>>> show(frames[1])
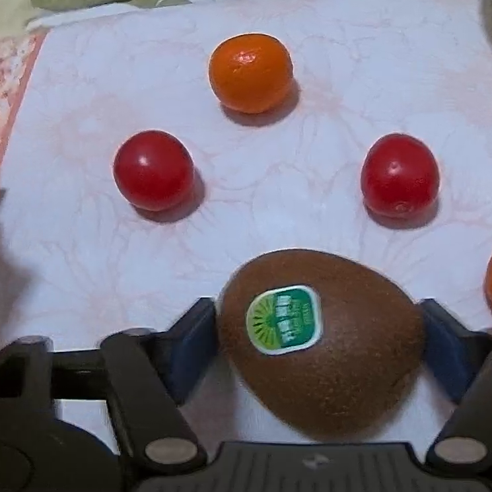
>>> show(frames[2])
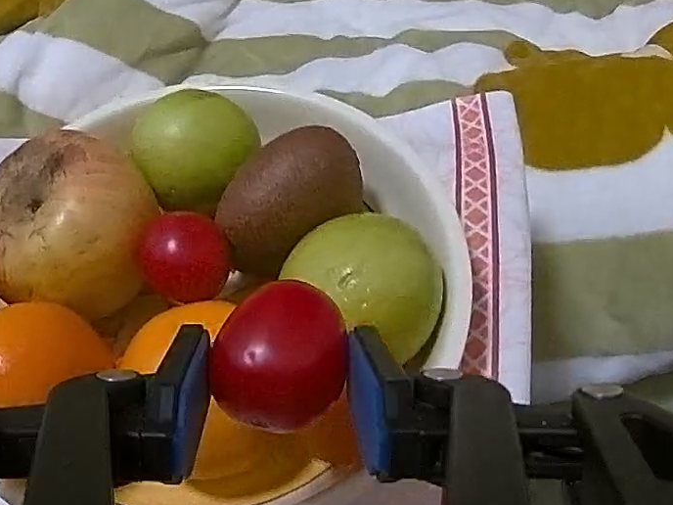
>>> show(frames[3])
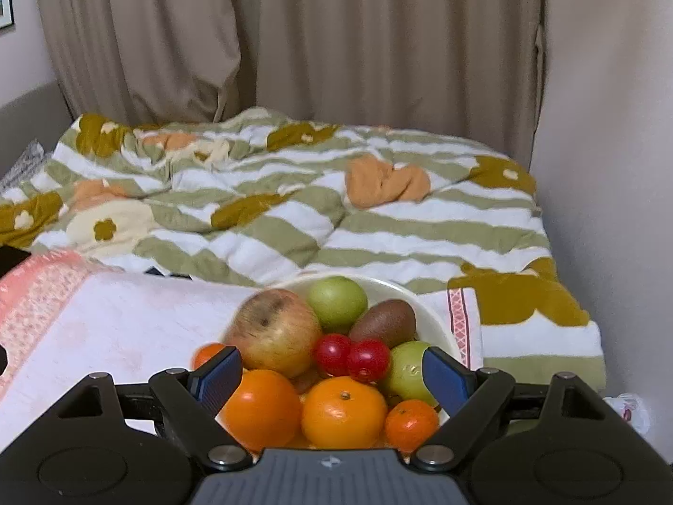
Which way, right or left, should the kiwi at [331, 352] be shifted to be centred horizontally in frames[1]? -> left
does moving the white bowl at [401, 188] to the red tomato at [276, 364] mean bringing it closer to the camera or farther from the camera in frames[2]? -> closer
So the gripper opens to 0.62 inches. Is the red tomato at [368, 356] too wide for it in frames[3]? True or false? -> true
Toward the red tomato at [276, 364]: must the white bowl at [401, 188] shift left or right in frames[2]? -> left
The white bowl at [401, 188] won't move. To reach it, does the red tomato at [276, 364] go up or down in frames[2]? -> up
